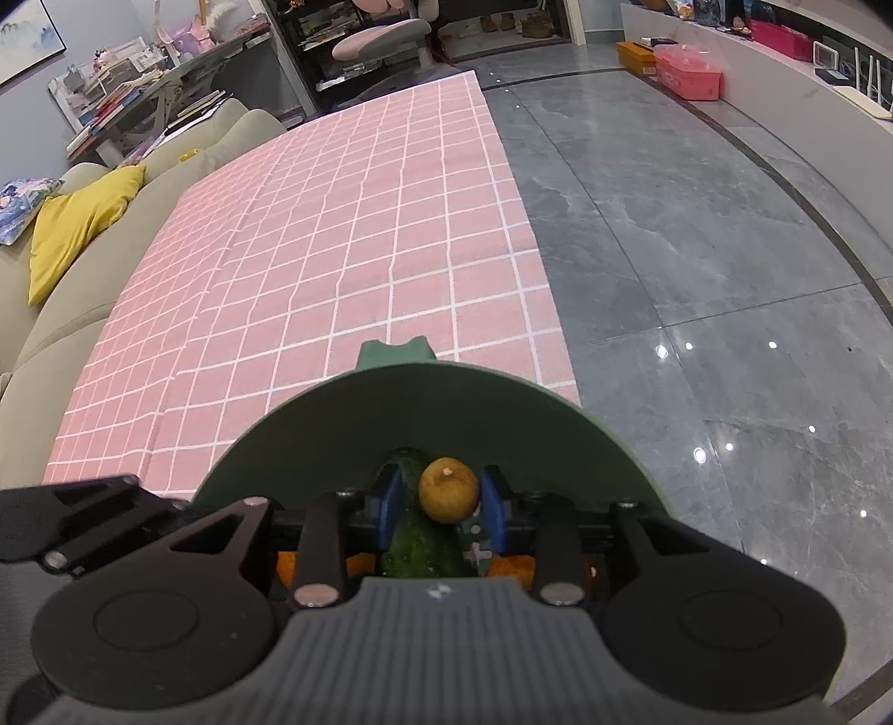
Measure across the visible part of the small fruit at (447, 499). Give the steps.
Actual size ~ 2.4 cm
Endpoints: (446, 523), (451, 458)
Size in the image = sqrt((451 - 446)**2 + (523 - 458)**2) = 65 px
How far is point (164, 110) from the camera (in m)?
1.187
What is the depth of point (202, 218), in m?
0.573
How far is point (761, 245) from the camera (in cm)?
72.5
